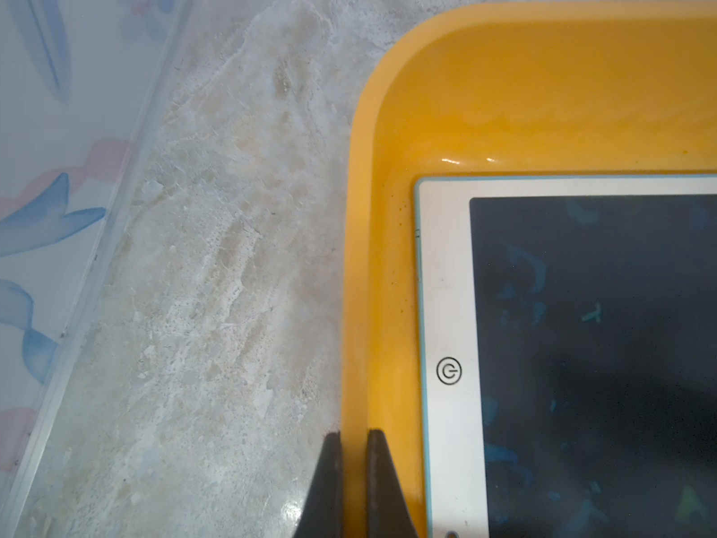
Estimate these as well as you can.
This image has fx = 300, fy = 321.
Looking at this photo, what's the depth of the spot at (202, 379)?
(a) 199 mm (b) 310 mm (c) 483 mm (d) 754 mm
(a)
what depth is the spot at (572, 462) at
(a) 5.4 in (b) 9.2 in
(a)
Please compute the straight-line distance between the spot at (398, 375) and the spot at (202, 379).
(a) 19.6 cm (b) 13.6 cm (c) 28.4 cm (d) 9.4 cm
(b)
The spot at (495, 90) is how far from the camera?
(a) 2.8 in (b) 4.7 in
(b)
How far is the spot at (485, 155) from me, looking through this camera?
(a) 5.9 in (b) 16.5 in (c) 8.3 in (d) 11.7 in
(a)
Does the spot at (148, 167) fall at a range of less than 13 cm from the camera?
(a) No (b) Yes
(a)
